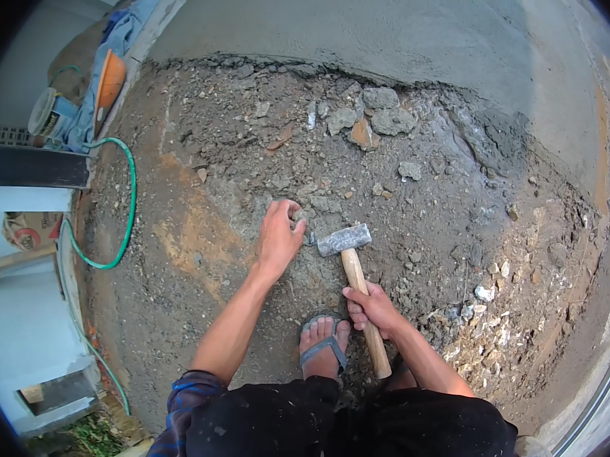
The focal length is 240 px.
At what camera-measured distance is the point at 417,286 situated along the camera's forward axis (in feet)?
1.425

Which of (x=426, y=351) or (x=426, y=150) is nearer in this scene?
(x=426, y=351)

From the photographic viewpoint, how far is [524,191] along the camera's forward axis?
354 millimetres

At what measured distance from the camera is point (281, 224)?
0.411 meters

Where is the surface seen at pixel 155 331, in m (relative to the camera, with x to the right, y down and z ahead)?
(-0.541, 0.364, 0.658)

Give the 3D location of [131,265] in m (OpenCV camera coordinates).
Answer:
(-0.626, 0.127, 0.670)

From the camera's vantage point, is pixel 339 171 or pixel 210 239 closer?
pixel 339 171

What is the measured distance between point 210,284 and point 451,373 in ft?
1.943

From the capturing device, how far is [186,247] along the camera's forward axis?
597mm

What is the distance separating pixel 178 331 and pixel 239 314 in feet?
1.555

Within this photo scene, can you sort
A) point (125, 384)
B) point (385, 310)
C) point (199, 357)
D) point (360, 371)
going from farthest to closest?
point (125, 384)
point (360, 371)
point (385, 310)
point (199, 357)

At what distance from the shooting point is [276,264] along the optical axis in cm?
38.4

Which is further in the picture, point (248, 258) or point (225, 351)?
point (248, 258)

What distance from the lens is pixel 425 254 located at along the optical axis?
428mm

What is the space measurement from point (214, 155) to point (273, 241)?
0.324 m

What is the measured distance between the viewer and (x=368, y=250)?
0.465 metres

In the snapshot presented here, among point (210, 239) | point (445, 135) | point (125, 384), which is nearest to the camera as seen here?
point (445, 135)

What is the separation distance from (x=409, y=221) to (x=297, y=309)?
305mm

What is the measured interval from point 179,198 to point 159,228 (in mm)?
134

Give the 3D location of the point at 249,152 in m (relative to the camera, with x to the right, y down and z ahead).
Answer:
(-0.135, -0.185, 0.540)

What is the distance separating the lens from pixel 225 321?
0.326m

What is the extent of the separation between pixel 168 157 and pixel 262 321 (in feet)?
1.808

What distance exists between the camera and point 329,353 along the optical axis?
44.3 centimetres
